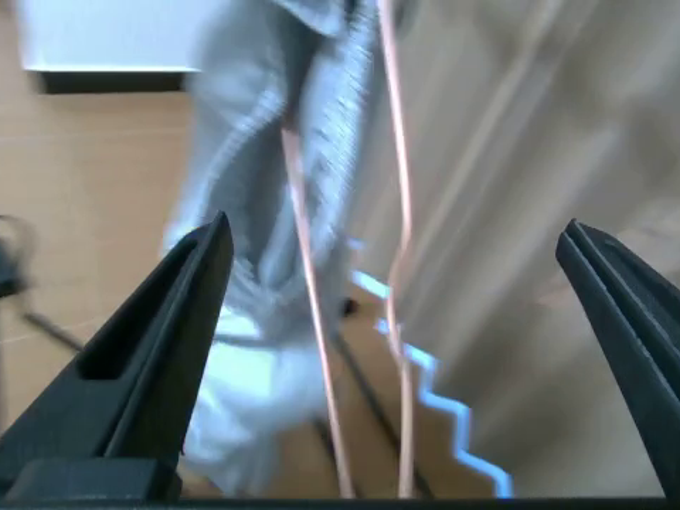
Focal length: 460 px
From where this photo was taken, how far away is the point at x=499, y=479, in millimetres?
The camera is 1118 mm from the point at x=499, y=479.
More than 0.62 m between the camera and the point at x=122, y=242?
yes
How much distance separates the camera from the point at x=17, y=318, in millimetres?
Approximately 1259 mm.
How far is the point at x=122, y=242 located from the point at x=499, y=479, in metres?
Roughly 1.31 m.
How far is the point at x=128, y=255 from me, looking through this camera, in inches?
About 58 in from the camera.
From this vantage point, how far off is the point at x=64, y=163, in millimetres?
Close to 1706 mm.
